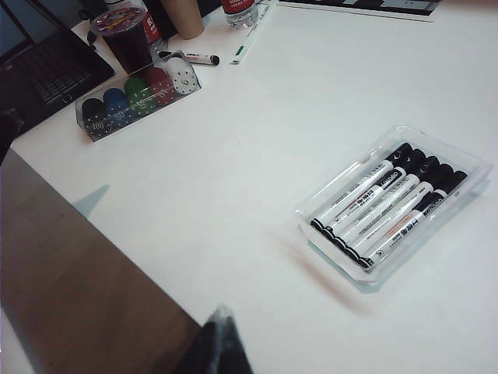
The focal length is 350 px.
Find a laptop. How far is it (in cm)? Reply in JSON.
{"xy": [47, 77], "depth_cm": 75.7}
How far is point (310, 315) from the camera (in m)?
0.319
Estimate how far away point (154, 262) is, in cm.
40.3
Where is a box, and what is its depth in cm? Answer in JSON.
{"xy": [366, 280], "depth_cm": 31.2}
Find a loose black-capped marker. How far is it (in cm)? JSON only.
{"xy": [191, 58], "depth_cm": 65.9}
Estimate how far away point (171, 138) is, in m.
0.541
